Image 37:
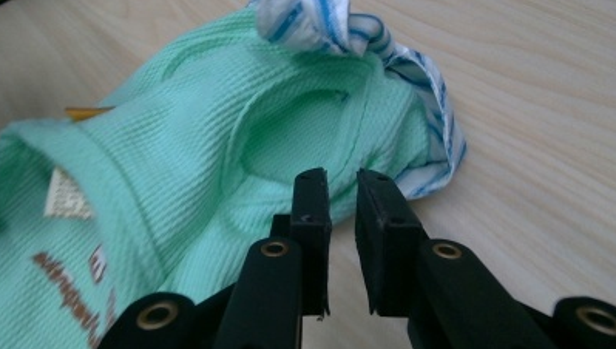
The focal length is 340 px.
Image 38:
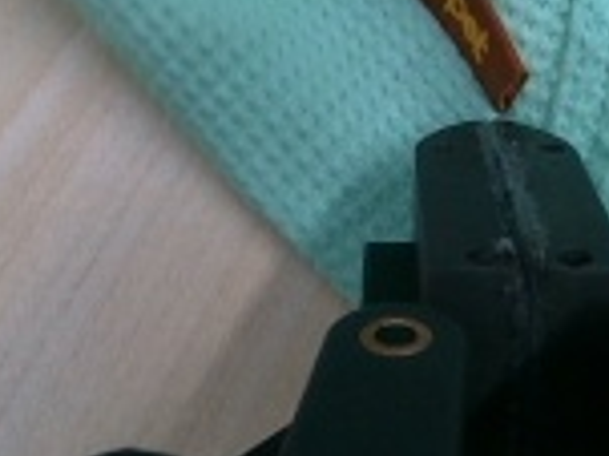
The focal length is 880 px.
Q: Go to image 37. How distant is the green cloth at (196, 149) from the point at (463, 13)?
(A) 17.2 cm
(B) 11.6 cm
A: A
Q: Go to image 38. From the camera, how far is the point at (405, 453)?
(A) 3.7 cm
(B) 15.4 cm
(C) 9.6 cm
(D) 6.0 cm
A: D
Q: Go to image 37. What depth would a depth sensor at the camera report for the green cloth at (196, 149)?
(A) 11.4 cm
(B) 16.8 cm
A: A
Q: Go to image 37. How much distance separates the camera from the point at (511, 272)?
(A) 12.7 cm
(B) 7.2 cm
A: A
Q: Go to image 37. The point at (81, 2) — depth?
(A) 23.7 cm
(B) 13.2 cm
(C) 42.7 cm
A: A
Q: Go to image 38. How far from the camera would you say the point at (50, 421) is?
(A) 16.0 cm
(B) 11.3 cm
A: B
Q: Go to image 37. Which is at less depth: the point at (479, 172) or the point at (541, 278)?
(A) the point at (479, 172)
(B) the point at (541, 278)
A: B
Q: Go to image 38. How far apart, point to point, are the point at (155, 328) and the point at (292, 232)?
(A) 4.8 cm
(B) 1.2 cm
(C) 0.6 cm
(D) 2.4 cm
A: D
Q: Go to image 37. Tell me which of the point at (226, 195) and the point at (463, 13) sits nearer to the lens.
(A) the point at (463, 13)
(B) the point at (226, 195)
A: B
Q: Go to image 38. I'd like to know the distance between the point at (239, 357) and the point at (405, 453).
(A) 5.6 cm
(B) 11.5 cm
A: A
